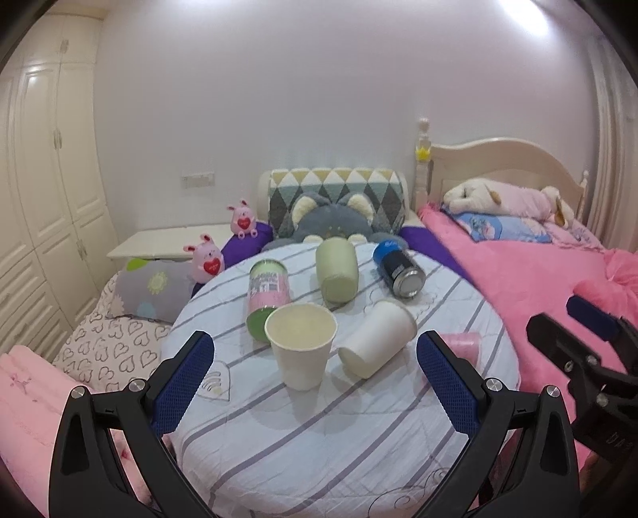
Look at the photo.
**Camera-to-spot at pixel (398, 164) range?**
46.8in

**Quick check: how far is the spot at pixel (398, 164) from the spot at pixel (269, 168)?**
27.4in

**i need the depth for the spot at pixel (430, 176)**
46.4in

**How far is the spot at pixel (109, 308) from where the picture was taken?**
37.2in

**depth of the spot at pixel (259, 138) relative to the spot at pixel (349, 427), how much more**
37.5in

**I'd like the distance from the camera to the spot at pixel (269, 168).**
49.2in

